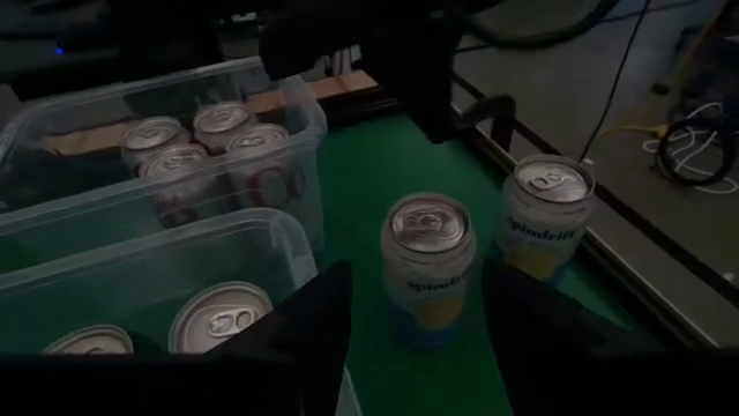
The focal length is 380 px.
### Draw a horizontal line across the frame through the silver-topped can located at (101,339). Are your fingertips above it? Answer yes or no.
yes

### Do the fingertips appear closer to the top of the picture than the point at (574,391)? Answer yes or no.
yes

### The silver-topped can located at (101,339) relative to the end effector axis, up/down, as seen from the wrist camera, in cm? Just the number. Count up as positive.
-8.0

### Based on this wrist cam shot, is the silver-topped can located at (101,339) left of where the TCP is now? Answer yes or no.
yes

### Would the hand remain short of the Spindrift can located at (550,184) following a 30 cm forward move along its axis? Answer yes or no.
no

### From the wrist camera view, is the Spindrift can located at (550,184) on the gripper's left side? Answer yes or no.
no

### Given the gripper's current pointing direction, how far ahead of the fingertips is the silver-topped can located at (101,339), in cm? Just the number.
6.8

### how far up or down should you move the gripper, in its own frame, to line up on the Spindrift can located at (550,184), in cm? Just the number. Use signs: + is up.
-2.3

